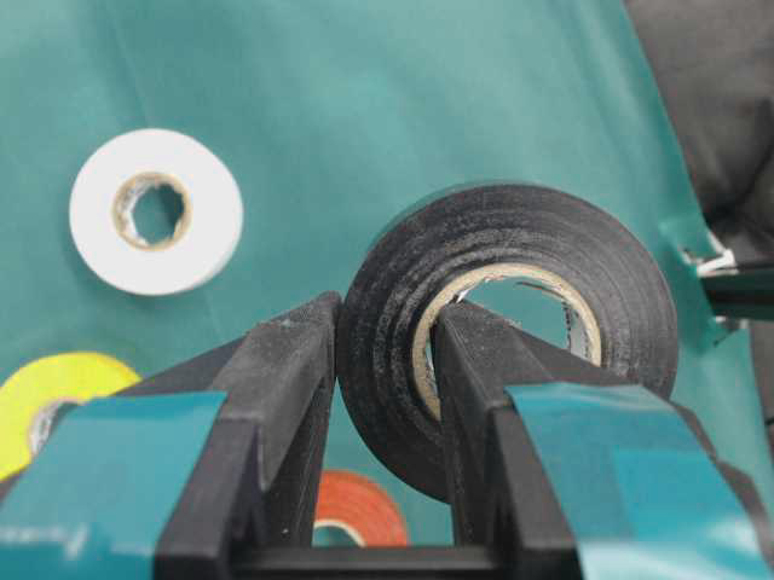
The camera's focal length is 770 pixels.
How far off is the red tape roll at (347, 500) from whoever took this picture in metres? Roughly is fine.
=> 0.36 m.
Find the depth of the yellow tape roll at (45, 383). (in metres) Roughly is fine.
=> 0.36 m.
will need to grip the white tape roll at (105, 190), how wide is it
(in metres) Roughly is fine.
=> 0.08 m.
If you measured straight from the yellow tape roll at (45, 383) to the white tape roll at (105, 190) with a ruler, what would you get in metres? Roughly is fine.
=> 0.10 m.
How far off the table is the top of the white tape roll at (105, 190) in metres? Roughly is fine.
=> 0.02 m.
